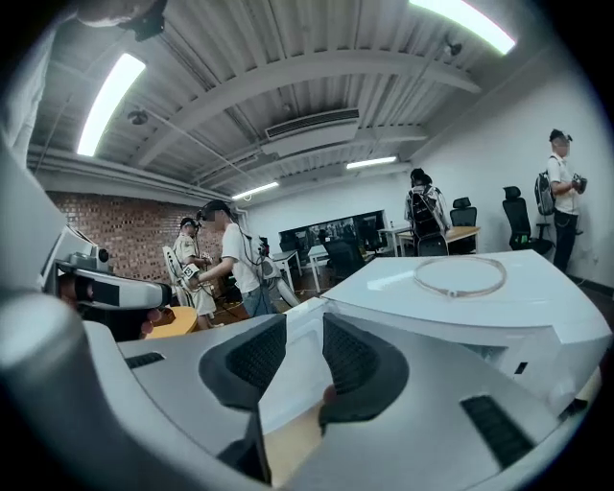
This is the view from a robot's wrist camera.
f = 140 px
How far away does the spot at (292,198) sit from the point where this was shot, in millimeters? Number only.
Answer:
4171
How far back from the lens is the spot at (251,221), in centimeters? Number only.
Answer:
441.9
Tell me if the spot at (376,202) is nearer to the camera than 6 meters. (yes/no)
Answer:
yes
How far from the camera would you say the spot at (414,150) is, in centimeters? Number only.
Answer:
259.5
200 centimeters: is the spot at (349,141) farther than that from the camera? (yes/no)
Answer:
yes
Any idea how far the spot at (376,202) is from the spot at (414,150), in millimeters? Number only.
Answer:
1733
